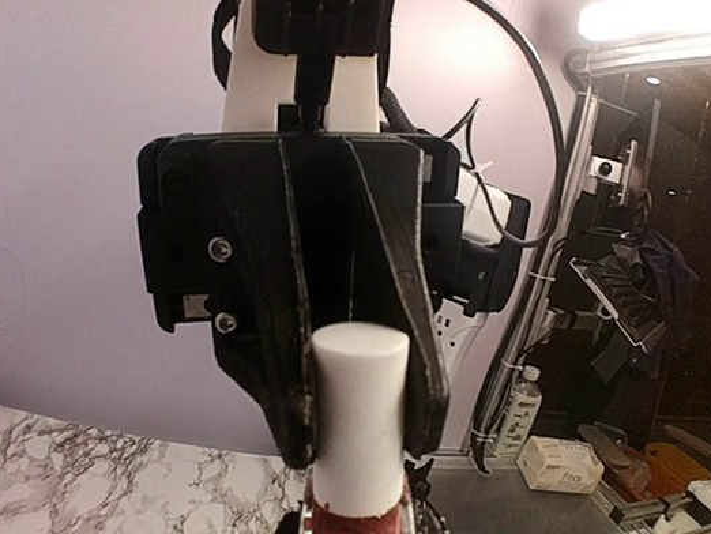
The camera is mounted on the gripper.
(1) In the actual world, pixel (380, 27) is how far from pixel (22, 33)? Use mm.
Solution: They're about 684 millimetres apart.
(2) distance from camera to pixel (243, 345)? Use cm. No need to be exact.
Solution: 12 centimetres or so.
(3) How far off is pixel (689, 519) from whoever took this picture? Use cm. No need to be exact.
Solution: The depth is 66 centimetres.
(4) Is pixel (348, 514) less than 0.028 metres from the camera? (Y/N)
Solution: N
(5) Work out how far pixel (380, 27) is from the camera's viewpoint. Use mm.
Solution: The camera is 110 millimetres from pixel (380, 27).
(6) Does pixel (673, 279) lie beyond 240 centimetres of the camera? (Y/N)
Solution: N
